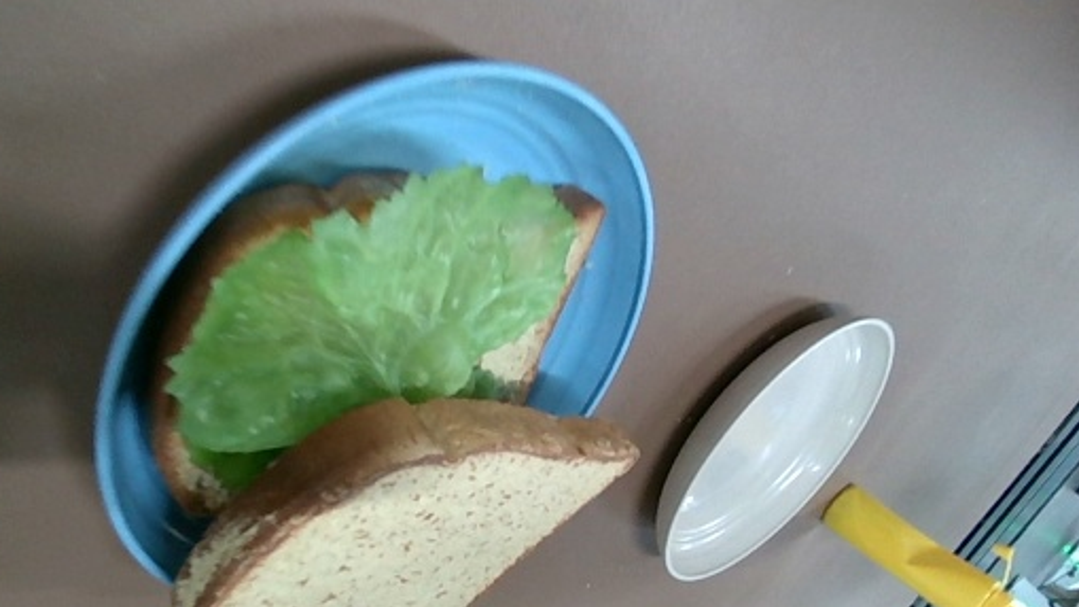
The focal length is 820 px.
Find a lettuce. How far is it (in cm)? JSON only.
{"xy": [346, 315], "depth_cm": 20.4}
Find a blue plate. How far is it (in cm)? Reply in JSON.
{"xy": [516, 119], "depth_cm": 24.8}
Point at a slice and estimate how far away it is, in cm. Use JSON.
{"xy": [393, 516], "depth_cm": 22.4}
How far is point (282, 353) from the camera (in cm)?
20.1
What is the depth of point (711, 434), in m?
0.438
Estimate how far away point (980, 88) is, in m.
0.444
